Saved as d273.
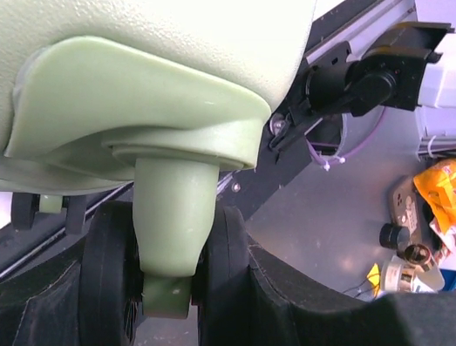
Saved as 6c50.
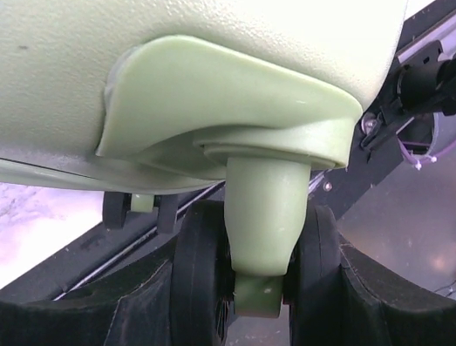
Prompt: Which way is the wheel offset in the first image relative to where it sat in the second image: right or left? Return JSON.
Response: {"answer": "left"}

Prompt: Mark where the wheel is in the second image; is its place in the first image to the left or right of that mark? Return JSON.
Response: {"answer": "left"}

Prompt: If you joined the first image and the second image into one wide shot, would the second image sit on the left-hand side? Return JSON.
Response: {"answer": "yes"}

